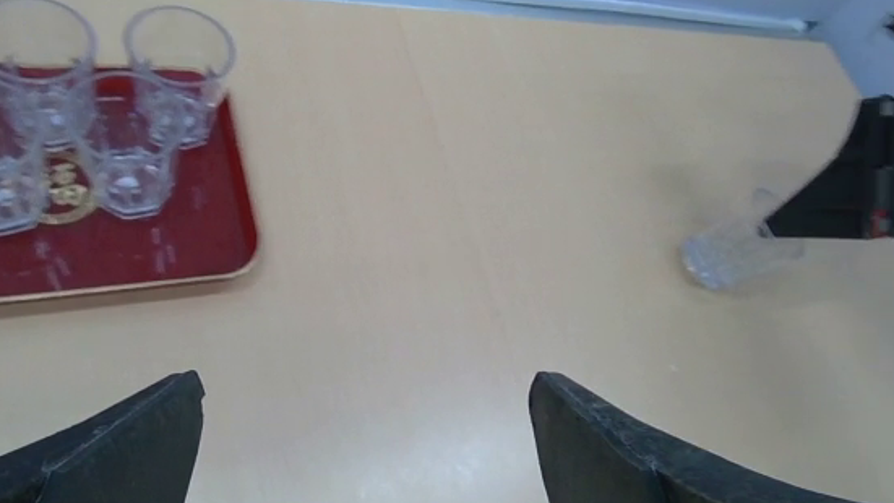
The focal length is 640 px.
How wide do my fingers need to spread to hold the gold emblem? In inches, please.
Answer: Approx. 1.0 in.
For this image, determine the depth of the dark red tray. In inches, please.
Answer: Approx. 15.1 in.
